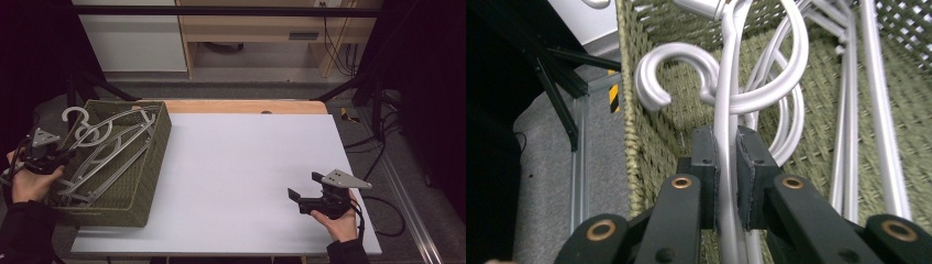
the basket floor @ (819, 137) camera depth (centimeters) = 22.7
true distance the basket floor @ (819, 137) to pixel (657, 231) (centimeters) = 21.3
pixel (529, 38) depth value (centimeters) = 91.3
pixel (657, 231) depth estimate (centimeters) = 5.5
